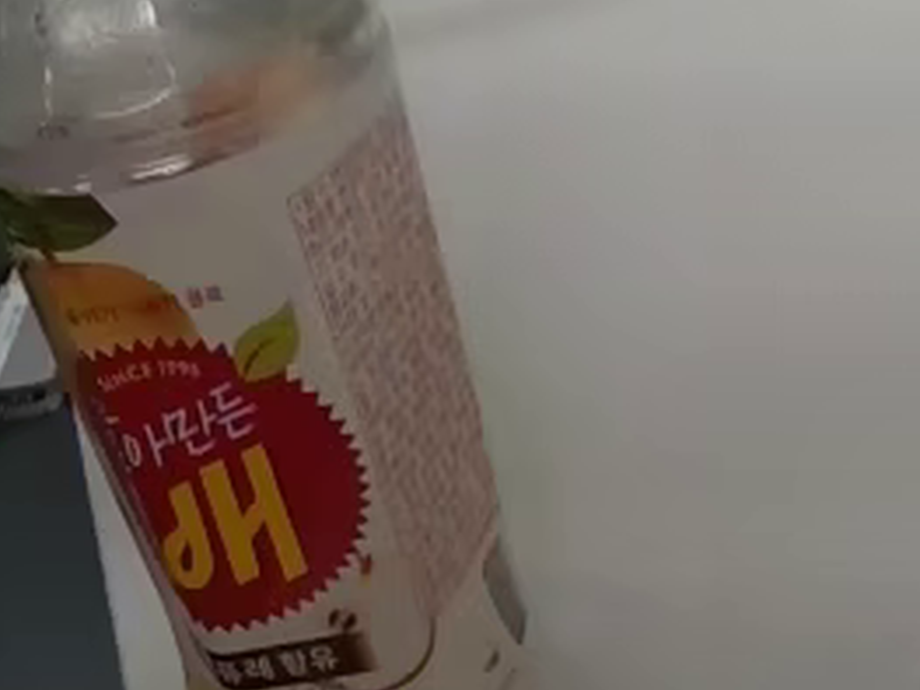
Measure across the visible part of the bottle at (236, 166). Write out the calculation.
Actual span: about 5.9 cm
Edge pixels: (19, 261), (398, 96)
Span in the image = sqrt((398 - 19)^2 + (261 - 96)^2) = 413 px
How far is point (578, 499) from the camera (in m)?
0.316
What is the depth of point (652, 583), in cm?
28.9
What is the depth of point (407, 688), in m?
0.235
